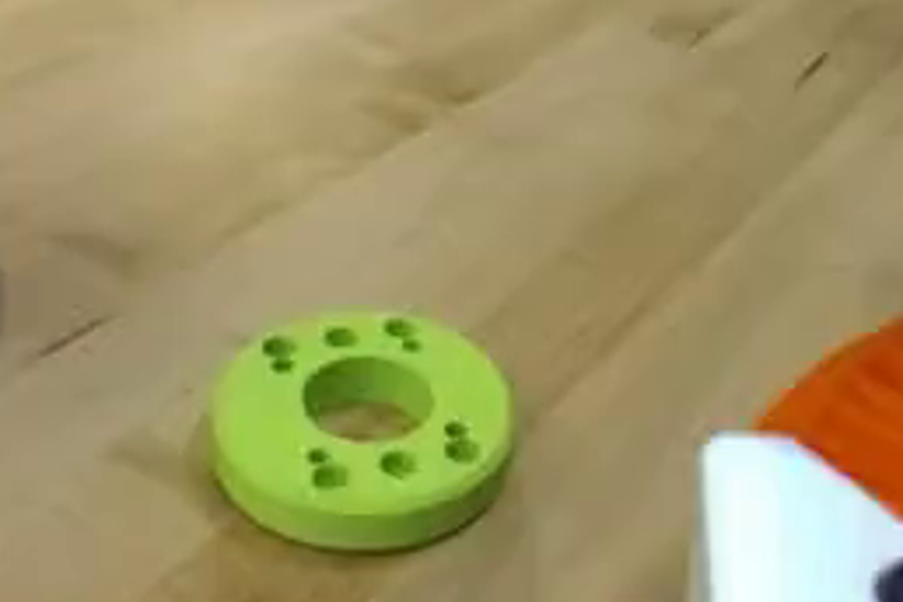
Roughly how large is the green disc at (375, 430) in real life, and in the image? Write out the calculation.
Real size ≈ 8.0 cm
Edges: (211, 430), (509, 430)
Apparent size = 509 - 211 = 298 px
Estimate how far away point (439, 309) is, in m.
0.43
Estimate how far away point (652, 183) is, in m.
0.52
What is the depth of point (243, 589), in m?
0.33
